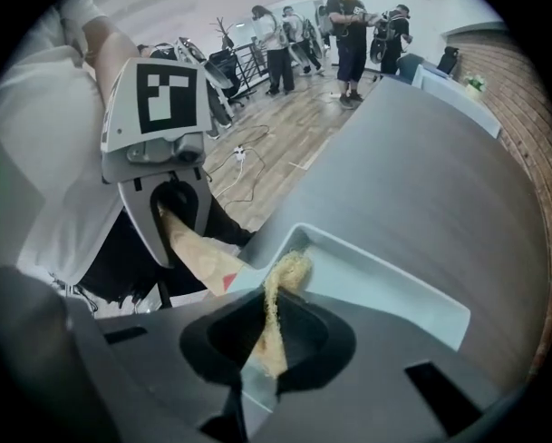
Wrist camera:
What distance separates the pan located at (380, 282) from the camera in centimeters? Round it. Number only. 11
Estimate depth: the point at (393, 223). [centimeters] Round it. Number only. 13
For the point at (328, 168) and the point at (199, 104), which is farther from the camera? point at (328, 168)
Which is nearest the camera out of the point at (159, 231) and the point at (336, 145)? point at (159, 231)
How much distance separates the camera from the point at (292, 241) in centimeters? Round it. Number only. 13
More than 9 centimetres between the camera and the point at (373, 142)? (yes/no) yes
